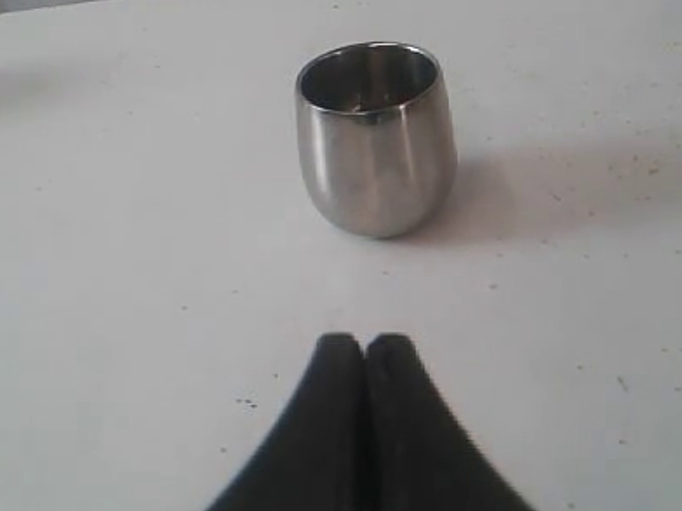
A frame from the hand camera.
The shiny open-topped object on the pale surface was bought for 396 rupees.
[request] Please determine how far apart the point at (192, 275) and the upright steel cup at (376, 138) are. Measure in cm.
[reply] ~10.9 cm
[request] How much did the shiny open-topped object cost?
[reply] It cost 396 rupees.
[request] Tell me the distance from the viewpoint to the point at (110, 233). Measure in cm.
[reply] ~43.2 cm
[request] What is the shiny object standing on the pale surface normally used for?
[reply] Holding drinks
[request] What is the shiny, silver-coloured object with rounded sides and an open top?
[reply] It is a metal cup.
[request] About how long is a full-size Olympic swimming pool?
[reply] An Olympic swimming pool is 50 metres long.
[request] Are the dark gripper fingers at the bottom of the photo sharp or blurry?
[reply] Blurry
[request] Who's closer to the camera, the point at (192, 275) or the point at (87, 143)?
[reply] the point at (192, 275)
